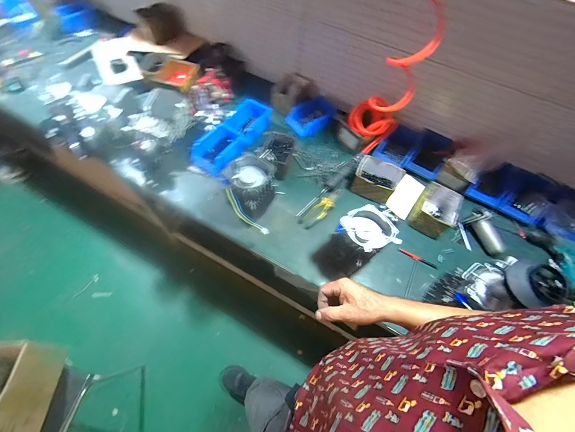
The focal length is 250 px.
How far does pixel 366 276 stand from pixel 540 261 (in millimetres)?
593

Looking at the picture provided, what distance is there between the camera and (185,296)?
1.41m

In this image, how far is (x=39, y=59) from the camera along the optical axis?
1.15 m

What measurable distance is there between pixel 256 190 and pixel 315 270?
324 mm

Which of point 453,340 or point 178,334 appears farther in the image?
point 178,334

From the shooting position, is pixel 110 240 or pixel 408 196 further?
pixel 110 240

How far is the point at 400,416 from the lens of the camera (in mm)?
206

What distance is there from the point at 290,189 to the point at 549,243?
3.021 feet

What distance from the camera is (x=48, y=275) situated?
146.6 centimetres

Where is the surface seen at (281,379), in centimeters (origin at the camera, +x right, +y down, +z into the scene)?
(-3.1, 77.8, 120.5)

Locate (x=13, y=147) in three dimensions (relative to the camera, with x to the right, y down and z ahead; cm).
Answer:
(-177.5, -44.5, 163.8)

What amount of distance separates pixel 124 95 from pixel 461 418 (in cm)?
123.2

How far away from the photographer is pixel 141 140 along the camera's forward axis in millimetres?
893

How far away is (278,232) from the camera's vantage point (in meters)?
0.85

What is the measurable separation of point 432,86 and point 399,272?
26.38 inches

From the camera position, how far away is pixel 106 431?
1.14m

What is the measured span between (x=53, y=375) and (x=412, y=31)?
5.199 feet

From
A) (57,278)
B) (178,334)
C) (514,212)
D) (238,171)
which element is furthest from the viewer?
(57,278)

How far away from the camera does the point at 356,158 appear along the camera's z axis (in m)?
0.97

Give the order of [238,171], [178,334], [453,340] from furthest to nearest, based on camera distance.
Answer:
[178,334] → [238,171] → [453,340]

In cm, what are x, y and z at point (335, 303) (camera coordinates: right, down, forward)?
(9.3, 16.8, 48.9)

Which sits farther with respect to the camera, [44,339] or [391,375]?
[44,339]

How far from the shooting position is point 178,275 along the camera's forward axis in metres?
1.50
